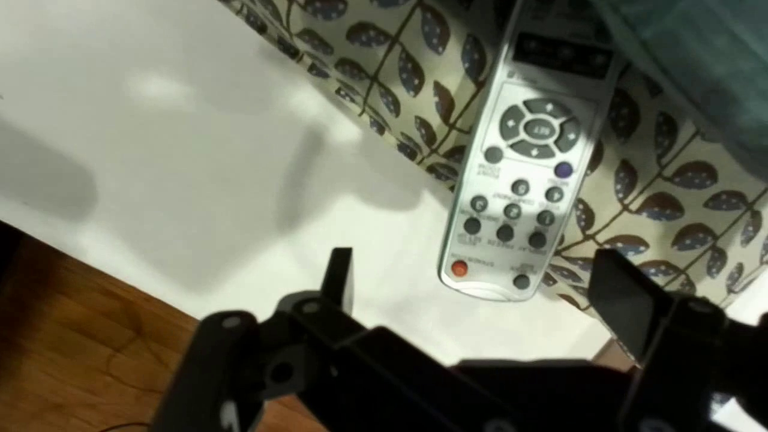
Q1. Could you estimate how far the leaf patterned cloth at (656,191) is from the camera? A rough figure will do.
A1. 189 mm

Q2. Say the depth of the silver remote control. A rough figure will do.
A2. 167 mm

